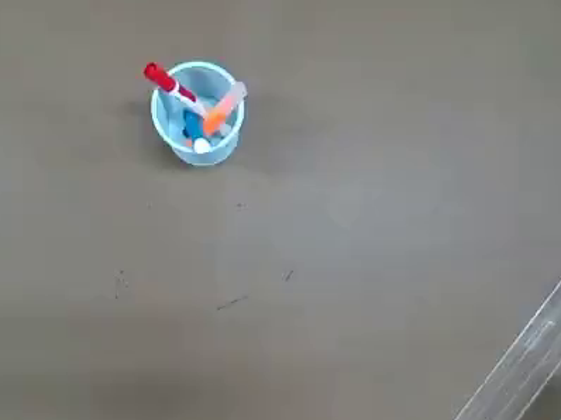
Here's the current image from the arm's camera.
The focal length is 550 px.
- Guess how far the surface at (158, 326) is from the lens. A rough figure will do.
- Depth: 614 mm.
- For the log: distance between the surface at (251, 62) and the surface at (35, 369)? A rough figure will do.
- Straight line: 431 mm.
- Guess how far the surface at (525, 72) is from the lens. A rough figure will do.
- It's about 665 mm away.
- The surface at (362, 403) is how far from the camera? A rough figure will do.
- Somewhere near 619 mm.
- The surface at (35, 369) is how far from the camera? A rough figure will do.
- 601 mm.
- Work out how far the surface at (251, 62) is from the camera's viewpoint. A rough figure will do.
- Maybe 648 mm.
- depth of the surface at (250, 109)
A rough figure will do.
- It's roughly 643 mm from the lens.
